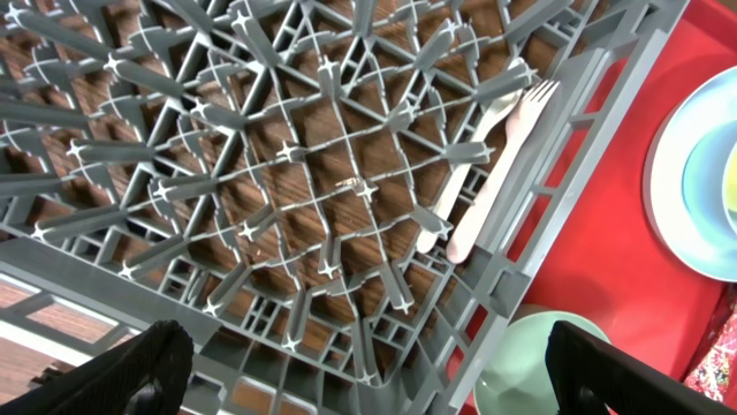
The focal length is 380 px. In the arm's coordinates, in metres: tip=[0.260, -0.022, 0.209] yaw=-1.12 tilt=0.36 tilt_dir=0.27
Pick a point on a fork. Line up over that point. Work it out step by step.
Fork: at (523, 119)
Going straight down, the gripper lands at: (349, 221)
Error right in the image ~ 0.129 m
Error up in the image ~ 0.083 m
Image right, in the arm's axes = (cos(yaw), sin(yaw)) = (cos(-1.12), sin(-1.12)) = (0.436, -0.900)
Image up, in the arm's axes = (-sin(yaw), cos(yaw)) = (0.900, 0.436)
Move = error right * image right + error up * image up = 0.129 * (0.436, -0.900) + 0.083 * (0.900, 0.436) = (0.131, -0.080) m
Goal = tip + move = (0.260, -0.022) + (0.131, -0.080) = (0.391, -0.102) m
Length of the move = sqrt(0.131**2 + (-0.080)**2) = 0.153 m
Lined up before the move (within 0.02 m)? 0.153 >= 0.02, so no
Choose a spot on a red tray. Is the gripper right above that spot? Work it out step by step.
Red tray: at (613, 277)
Going straight down, the gripper lands at: (349, 221)
Error right in the image ~ 0.238 m
Error up in the image ~ -0.050 m
Image right, in the arm's axes = (cos(yaw), sin(yaw)) = (cos(-1.12), sin(-1.12)) = (0.436, -0.900)
Image up, in the arm's axes = (-sin(yaw), cos(yaw)) = (0.900, 0.436)
Move = error right * image right + error up * image up = 0.238 * (0.436, -0.900) + (-0.050) * (0.900, 0.436) = (0.059, -0.236) m
Goal = tip + move = (0.260, -0.022) + (0.059, -0.236) = (0.319, -0.258) m
Length of the move = sqrt(0.059**2 + (-0.236)**2) = 0.243 m
Lined up (within 0.02 m)? 0.243 >= 0.02, so no
